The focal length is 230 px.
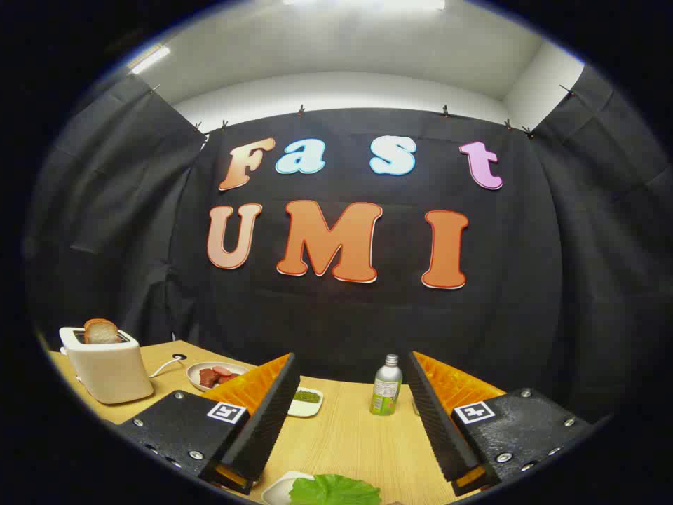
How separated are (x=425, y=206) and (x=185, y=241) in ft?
3.809

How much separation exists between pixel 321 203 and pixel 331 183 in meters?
0.107

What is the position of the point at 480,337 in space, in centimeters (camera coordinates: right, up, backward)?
(51.0, -34.6, -65.3)

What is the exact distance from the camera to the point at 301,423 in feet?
1.169

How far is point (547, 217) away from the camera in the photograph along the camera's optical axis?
661mm

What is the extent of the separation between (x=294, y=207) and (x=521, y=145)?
3.844 ft

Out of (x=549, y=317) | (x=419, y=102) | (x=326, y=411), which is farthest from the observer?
(x=419, y=102)

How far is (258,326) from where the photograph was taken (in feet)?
2.762

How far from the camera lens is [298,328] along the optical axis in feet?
2.621

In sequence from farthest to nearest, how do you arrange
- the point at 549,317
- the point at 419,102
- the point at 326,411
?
the point at 419,102 → the point at 549,317 → the point at 326,411

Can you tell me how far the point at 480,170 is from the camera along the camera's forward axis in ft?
2.564

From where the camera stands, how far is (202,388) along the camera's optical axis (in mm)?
404

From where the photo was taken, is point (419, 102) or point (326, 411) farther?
point (419, 102)

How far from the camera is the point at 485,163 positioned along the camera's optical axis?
0.783 metres

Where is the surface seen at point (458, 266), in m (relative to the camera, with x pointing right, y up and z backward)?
(0.424, -0.055, -0.724)

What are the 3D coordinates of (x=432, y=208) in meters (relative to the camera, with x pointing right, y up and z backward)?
(0.354, 0.191, -0.788)

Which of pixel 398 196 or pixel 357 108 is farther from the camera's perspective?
pixel 357 108

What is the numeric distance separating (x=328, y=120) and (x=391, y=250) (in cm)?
83.4

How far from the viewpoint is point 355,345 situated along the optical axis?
0.739 metres

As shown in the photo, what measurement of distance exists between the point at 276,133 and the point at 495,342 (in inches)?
58.84

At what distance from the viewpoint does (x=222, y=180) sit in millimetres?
1064

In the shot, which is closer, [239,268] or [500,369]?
[500,369]

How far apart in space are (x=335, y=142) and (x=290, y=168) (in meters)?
0.249
